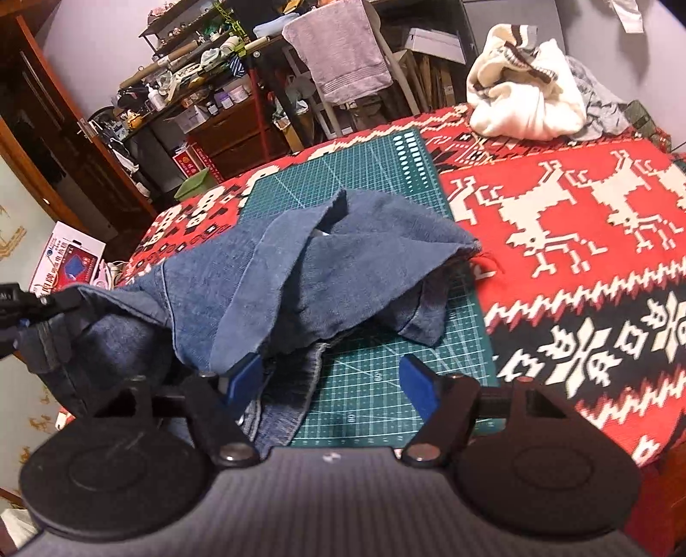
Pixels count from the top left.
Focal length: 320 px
(1) Where along the depth axis is the green cutting mat near (385, 385), counting from the camera?
Solution: The camera is 216 millimetres from the green cutting mat near (385, 385).
(2) Which is farther out, the spot at pixel (81, 119) or the jeans near (326, 282)?
Solution: Probably the spot at pixel (81, 119).
(3) Find the distance between the red patterned cloth near (579, 222) and the camera.
Solution: Roughly 223 millimetres.
